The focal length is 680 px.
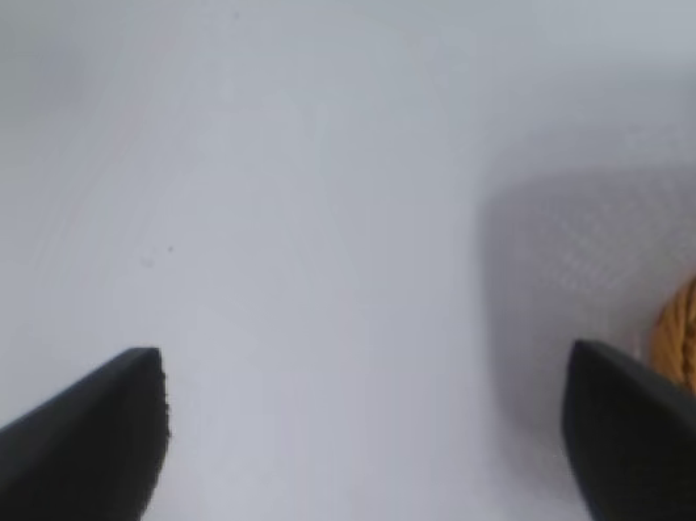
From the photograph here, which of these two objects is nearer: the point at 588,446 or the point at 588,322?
the point at 588,446

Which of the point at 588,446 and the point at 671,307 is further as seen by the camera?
the point at 671,307

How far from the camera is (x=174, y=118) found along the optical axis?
1.145 ft

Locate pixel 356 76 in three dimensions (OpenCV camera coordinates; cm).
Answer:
(0.4, -9.4, 34.6)

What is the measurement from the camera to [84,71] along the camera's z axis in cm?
34.8

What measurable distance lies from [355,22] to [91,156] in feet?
0.494

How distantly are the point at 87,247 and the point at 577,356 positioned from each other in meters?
0.295

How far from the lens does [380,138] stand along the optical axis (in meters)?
0.348

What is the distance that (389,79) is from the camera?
346mm

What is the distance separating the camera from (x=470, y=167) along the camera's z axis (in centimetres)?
34.9

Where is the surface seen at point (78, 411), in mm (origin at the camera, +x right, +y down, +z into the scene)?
(-37, 21, 95)

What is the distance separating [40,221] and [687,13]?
34.7 centimetres

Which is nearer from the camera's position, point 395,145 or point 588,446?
point 588,446

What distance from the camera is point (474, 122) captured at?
0.347 m

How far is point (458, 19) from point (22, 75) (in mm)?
222

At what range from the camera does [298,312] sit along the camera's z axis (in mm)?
356

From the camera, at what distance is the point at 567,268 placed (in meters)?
0.352

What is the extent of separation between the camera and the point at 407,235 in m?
0.352

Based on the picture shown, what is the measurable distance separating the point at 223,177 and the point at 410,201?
0.318ft

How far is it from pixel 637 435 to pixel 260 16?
301mm

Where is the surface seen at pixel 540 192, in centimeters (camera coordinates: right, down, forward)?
(10.0, -3.6, 34.9)
